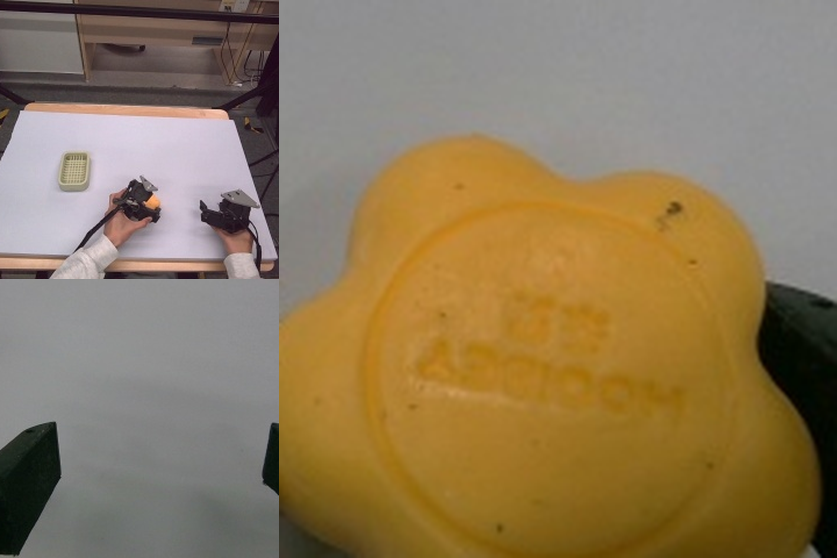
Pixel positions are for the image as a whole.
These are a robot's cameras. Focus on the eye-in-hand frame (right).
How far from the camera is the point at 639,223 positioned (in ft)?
0.245

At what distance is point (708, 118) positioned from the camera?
5.15 inches

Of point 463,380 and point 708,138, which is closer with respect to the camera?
point 463,380

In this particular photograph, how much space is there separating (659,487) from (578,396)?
0.011 meters

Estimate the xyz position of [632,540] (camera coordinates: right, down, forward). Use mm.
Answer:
(7, 24, 66)

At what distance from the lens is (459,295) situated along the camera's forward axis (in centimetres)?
6.8

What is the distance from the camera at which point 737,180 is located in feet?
0.418

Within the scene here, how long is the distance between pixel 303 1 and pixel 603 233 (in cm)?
8.7

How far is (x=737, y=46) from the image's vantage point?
5.41 inches

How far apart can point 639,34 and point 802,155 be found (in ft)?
0.118

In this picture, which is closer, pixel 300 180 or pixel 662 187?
pixel 662 187

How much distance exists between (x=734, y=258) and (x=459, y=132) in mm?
60

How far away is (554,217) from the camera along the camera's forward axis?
0.072 meters

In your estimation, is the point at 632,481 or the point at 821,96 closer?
the point at 632,481

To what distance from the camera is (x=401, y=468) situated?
6.3 centimetres

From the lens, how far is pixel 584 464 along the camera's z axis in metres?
0.066

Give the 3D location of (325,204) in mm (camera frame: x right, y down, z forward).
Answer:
(-38, -12, 111)
